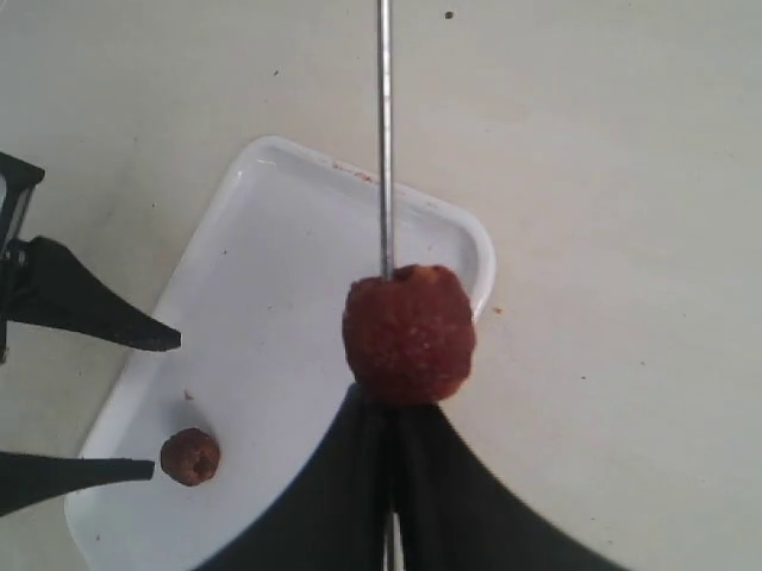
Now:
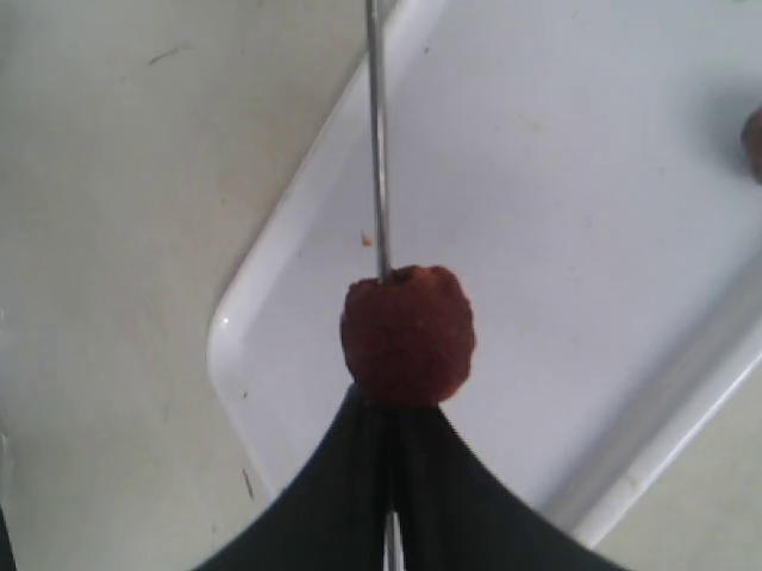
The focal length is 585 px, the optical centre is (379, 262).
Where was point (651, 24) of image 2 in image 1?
[351, 237]
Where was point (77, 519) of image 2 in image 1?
out of view
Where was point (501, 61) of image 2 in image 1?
[271, 259]
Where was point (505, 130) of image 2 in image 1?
[275, 307]
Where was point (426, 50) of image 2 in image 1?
[226, 250]
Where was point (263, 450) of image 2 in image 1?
out of view
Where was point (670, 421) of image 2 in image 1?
hidden
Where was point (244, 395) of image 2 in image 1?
[96, 541]
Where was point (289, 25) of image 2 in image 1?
[133, 227]
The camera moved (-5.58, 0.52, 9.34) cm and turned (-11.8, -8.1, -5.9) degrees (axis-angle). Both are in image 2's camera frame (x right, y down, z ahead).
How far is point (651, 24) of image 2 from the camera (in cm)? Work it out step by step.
Match in image 1: (351, 237)
Lens distortion: small
Without the rotation = (351, 237) rotated by (11.8, 8.1, 5.9) degrees = (444, 115)
Disparity in x = 444 − 651 = -207 px
Pixels from centre = 444 − 379 = 65 px
Depth = (focal length × move right − pixels from centre × move ahead) / disparity = (585 × (-5.58) − 65 × 9.34) / (-207) = (-3264.3 − 607.1) / (-207) = -3871.4 / (-207) = 18.7 cm
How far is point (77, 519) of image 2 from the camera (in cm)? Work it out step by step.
Match in image 1: out of view, so can't triangulate
Estimated depth ≈ 36.7 cm
